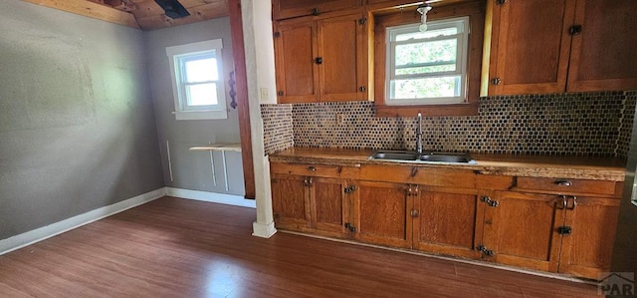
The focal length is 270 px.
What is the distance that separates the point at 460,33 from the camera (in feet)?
7.76

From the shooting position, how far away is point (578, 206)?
1.82 meters

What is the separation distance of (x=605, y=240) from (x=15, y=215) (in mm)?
4955

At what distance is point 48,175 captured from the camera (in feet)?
9.54

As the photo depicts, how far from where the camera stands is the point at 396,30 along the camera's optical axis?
255 cm

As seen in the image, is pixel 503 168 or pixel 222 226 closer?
pixel 503 168

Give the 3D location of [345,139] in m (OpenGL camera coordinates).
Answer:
(0.29, 0.11, -2.91)

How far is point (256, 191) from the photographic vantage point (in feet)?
9.03

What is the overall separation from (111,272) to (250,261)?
1.11 meters

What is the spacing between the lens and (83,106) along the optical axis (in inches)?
125

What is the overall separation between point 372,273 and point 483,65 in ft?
6.08

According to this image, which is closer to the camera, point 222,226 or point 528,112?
point 528,112

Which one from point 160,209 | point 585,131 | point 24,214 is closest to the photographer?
point 585,131

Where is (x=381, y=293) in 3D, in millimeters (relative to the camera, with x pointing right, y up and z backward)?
(436, -996, -1879)

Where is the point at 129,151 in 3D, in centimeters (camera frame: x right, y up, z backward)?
(-259, -4, -373)

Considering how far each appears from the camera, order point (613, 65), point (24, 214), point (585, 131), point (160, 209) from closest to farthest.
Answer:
point (613, 65), point (585, 131), point (24, 214), point (160, 209)

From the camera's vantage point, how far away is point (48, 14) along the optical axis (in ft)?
9.34

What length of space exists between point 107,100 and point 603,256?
198 inches

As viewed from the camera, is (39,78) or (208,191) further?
(208,191)

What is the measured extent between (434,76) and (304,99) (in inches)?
48.8

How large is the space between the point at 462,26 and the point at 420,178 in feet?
4.52

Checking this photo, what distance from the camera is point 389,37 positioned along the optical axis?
8.44ft

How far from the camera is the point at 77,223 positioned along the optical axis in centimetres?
315
